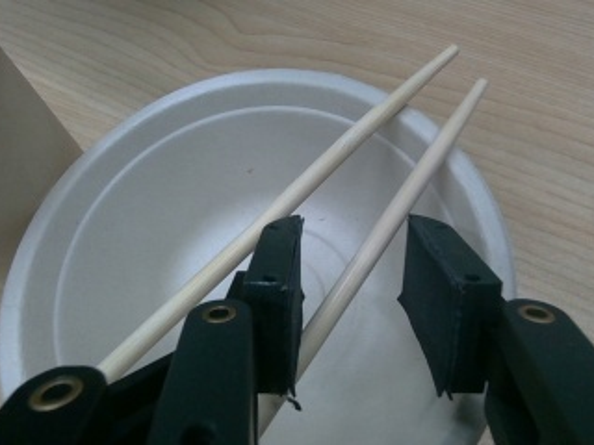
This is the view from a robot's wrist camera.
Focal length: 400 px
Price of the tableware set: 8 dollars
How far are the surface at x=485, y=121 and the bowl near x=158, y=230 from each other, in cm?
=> 14.1
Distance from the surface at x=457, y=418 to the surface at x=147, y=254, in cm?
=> 11.2
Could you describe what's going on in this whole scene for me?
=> Two pale wooden chopsticks lie across a round white bowl on a surface with a light wood grain. The dark jaws of a gripper reach in from the bottom of the view, with one of the chopsticks passing between them.
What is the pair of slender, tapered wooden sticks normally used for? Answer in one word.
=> Eating
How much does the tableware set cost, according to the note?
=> 8 dollars
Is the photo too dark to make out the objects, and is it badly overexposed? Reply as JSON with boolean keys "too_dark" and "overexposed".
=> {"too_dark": false, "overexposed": false}
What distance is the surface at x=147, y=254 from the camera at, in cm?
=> 14.6
